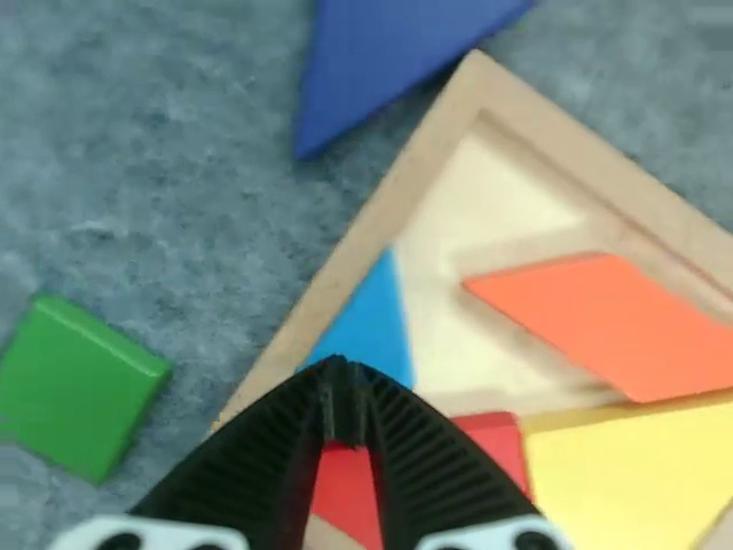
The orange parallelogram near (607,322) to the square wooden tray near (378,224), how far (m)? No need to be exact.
0.06 m
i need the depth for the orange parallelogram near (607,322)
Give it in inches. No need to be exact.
5 in
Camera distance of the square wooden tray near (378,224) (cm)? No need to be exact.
12 cm
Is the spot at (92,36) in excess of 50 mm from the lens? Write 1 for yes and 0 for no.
1
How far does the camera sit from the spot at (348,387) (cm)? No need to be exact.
12 cm
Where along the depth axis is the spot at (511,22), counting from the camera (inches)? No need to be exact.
5 in
